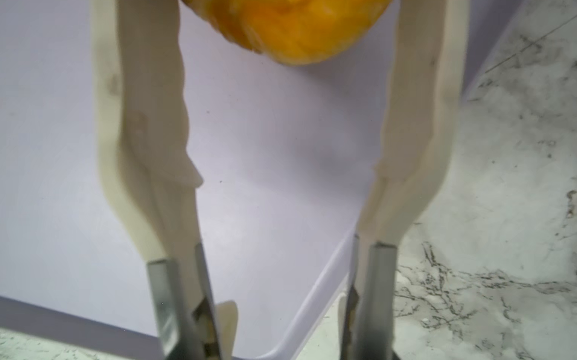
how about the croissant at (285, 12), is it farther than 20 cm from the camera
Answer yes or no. no
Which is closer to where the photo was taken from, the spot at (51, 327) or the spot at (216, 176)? spot at (216, 176)
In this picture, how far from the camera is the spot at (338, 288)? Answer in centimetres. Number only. 15.5
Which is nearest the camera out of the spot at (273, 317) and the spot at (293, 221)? spot at (293, 221)
